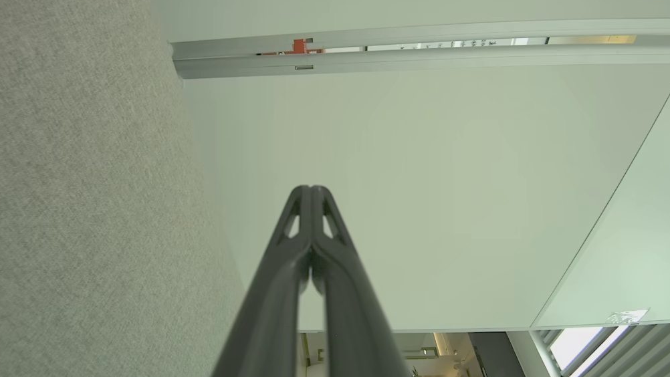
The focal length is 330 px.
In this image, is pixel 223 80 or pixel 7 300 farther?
pixel 223 80

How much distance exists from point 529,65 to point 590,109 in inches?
6.48

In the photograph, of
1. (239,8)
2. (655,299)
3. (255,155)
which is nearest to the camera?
(239,8)

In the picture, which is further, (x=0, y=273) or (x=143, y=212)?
(x=143, y=212)

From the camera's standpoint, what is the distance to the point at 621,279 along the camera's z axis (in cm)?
99.7

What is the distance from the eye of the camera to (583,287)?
1.01 m

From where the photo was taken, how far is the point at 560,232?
2.830 feet

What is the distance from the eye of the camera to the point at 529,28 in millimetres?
555

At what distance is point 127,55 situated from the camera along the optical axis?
0.741 ft

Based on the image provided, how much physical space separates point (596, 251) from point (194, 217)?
1.02m

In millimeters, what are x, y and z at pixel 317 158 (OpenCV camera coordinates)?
(-38, -68, 724)

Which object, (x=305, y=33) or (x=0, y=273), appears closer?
(x=0, y=273)

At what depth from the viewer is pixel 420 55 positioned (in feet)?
1.91

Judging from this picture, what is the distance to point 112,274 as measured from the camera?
8.00 inches

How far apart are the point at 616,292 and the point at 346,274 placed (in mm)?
1307

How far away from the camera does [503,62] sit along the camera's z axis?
590mm

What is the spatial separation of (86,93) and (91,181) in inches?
2.16

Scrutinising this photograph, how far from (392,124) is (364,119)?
0.194ft

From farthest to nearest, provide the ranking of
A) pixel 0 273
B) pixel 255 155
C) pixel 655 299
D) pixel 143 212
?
pixel 655 299
pixel 255 155
pixel 143 212
pixel 0 273

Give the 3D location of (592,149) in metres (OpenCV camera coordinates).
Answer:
(0.529, -0.081, 0.708)

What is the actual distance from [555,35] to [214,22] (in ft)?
1.90

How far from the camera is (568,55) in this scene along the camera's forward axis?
0.58m

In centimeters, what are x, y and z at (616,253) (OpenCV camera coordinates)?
(74.3, 17.1, 91.7)
